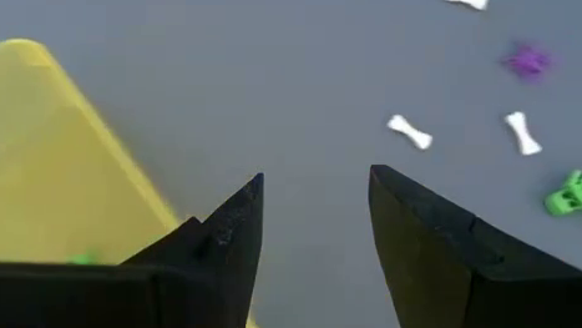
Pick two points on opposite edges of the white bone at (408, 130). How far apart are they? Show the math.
Actual size ≈ 2.6 cm
Edges: (390, 118), (429, 144)
Size in pixels = √((429 − 390)² + (144 − 118)²) = 47 px
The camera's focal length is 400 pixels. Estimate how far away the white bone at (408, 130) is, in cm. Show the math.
Distance from the camera = focal length × actual size ÷ size in pixels = 400 × 2.6 ÷ 47 = 22.1 cm
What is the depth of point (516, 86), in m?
0.241
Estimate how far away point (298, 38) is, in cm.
25.6
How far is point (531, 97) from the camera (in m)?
0.239
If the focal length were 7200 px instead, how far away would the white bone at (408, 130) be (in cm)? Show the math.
Distance from the camera = focal length × actual size ÷ size in pixels = 7200 × 2.6 ÷ 47 = 398.3 cm
